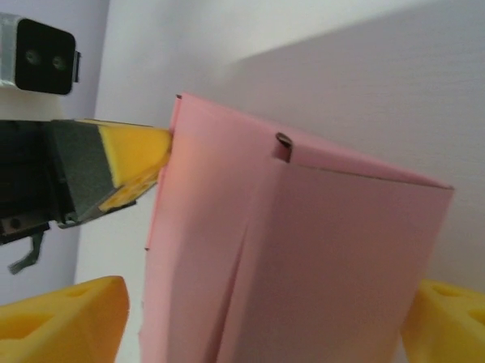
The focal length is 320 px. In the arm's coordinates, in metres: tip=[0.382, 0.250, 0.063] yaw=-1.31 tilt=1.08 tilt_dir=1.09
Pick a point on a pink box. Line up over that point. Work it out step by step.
Pink box: at (290, 243)
Where the gripper would land: (363, 273)
Error right in the picture ~ 0.031 m, ignoring height (the point only appears left of the landing spot because of the viewpoint)
Error up in the picture ~ 0.015 m
Picture right, in the arm's axes = (cos(yaw), sin(yaw)) = (cos(-1.31), sin(-1.31)) = (0.258, -0.966)
Picture up, in the arm's axes = (-sin(yaw), cos(yaw)) = (0.966, 0.258)
Move = error right * picture right + error up * picture up = 0.031 * (0.258, -0.966) + 0.015 * (0.966, 0.258) = (0.022, -0.026) m
Target = tip + move = (0.382, 0.250) + (0.022, -0.026) = (0.404, 0.224) m
Distance to move = sqrt(0.022**2 + (-0.026)**2) = 0.034 m
Lined up to begin with (within 0.02 m)? 0.034 >= 0.02, so no
